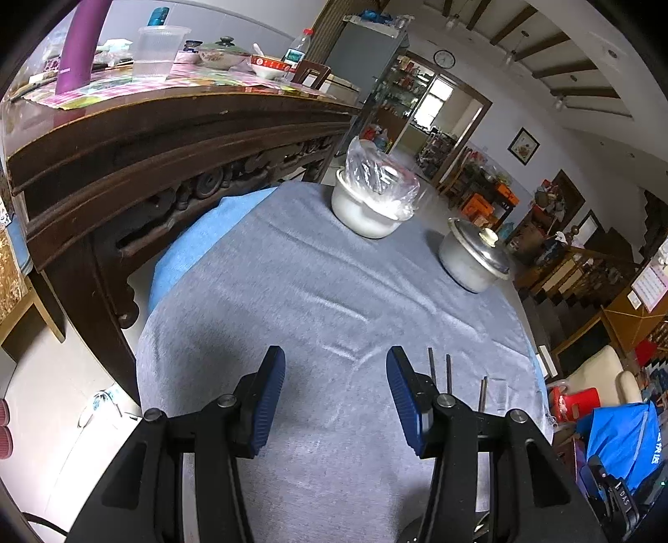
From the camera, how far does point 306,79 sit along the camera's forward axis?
1013mm

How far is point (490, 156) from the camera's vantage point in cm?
351.4

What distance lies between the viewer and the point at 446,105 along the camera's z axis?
3.440 metres

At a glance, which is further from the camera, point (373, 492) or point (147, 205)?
point (147, 205)

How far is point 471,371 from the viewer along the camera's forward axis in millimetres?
394

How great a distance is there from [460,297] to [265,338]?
46.0 centimetres

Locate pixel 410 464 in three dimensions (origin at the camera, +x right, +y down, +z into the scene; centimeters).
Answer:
(9.1, 21.1, 24.2)

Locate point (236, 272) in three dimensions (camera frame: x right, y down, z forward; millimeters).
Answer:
(-128, -19, 321)

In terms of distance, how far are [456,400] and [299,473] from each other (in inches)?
7.86

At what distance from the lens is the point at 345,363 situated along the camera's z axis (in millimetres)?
306

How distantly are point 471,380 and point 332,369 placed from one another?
26.6 cm

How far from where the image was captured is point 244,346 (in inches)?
10.40

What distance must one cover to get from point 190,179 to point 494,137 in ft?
16.125

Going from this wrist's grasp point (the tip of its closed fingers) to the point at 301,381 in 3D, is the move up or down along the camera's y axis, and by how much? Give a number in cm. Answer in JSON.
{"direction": "down", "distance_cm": 6.9}

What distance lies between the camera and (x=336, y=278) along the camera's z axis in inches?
15.78

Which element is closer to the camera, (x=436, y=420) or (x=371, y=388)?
(x=436, y=420)

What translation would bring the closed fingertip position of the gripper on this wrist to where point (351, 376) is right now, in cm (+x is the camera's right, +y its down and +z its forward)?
(2.2, 7.4, 16.6)

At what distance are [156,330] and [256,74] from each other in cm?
68.6

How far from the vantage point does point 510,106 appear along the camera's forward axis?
278.2 centimetres

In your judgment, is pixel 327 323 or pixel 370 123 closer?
pixel 327 323

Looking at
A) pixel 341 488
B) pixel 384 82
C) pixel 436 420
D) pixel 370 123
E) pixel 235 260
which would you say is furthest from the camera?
pixel 370 123

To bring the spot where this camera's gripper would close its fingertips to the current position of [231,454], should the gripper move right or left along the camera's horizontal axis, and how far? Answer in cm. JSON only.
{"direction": "left", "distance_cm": 2.7}

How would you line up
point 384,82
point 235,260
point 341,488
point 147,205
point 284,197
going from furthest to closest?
point 384,82, point 284,197, point 235,260, point 147,205, point 341,488

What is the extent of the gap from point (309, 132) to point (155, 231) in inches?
17.73

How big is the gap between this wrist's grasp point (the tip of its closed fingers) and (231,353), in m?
0.166

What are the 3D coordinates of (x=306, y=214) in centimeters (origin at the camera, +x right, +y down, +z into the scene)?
(-5.3, -14.2, 48.6)

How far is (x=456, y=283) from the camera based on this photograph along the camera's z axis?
1.916 ft
